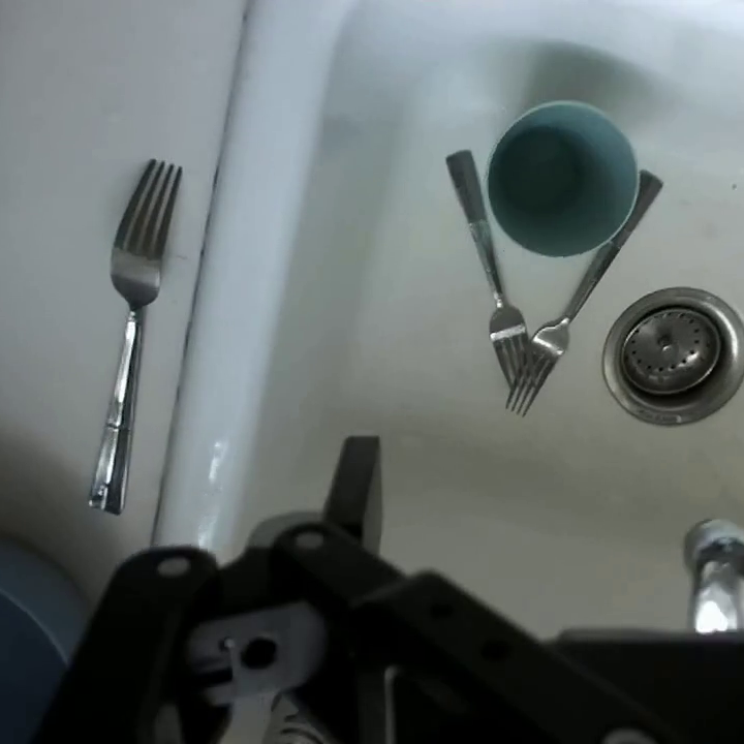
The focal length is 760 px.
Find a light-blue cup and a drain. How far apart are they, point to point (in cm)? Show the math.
Light-blue cup: pixel (562, 178), depth ≈ 53.5 cm
Drain: pixel (674, 357), depth ≈ 61.6 cm
Gap across the image ≈ 16.1 cm
Depth gap = 61.6 - 53.5 = 8.1 cm
Total distance = sqrt(gap across the image^2 + depth gap^2) = sqrt(16.1^2 + 8.1^2) = 18.0 cm
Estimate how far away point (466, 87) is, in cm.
52.7
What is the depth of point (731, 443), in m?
0.635
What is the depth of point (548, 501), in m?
0.625
